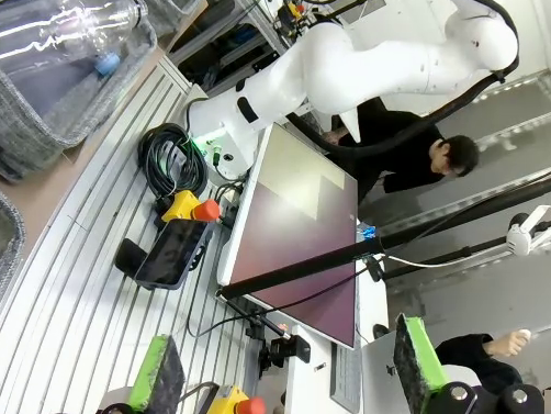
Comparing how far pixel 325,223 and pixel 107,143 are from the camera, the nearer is pixel 107,143.
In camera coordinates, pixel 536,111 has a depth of 2936 mm.
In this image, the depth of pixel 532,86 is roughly 3090 mm.
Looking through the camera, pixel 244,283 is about 627 mm away.
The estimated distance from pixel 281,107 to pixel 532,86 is 3449 mm.
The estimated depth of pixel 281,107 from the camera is 810 mm.
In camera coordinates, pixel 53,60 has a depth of 418 mm.
